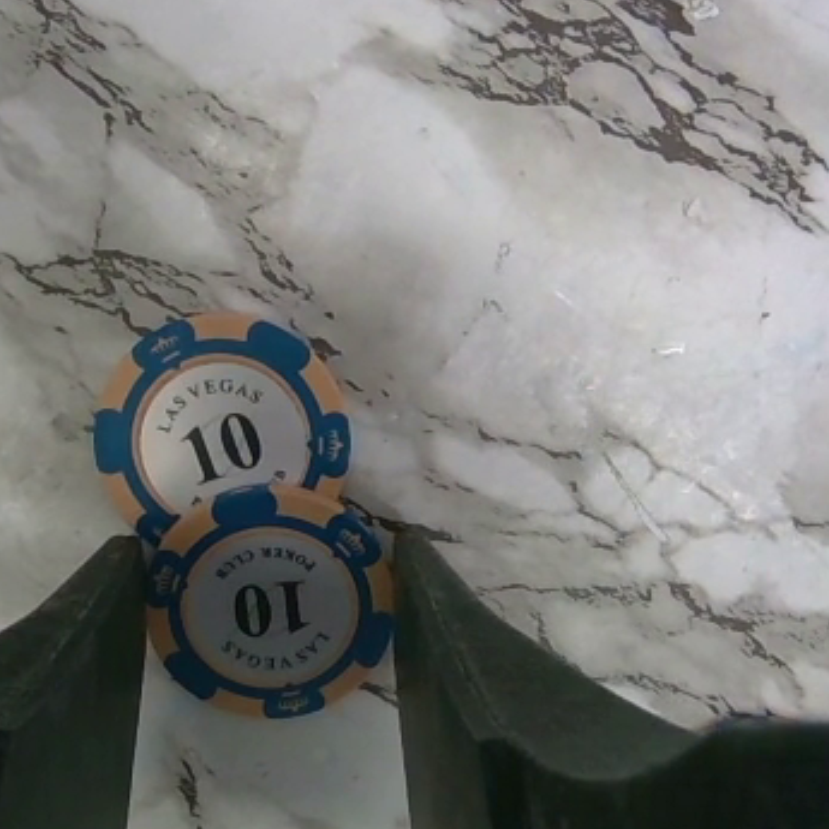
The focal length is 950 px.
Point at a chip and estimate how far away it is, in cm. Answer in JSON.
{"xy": [270, 582], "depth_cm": 14.6}
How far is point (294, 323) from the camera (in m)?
0.147
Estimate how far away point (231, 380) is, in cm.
14.5
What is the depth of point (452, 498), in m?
0.151
